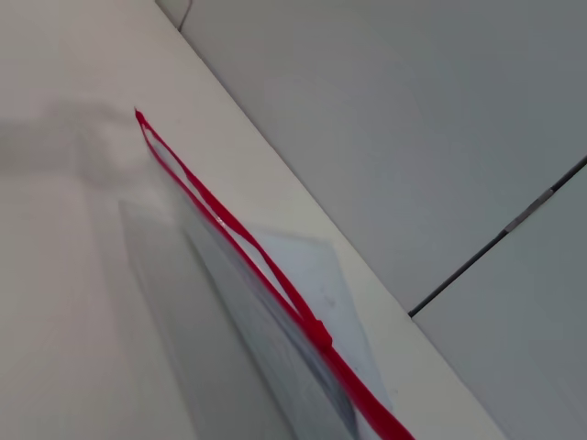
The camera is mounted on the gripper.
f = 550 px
what is distance of point (243, 420) to the camera
Give it in millimetres. 328
Distance of point (132, 17) from the lens, in millimetres? 563
What distance separates the small red slider at (319, 333) from the camera, in millimetres? 408
Which one is closer to the lens, the zipper at (249, 247) or point (96, 226), in this image? point (96, 226)
The zipper at (249, 247) and the small red slider at (319, 333): distance, in millimetres? 85
Tell me the distance from the camera to point (37, 199). Give it in millimetres. 357
does point (224, 38) sit further than 320 millimeters away from the lens
(Y/N) Y
What depth would a depth sensor at the camera report for point (282, 105), in millimetres? 539
